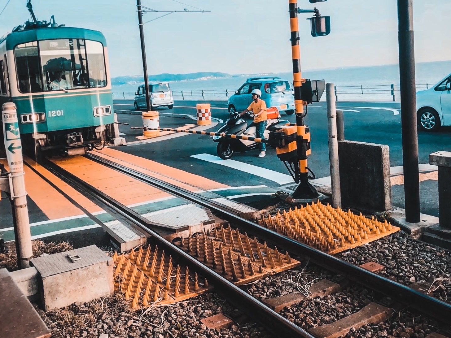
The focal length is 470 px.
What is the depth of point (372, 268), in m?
4.730
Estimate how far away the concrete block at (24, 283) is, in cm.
430.5
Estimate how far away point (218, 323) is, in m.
3.938
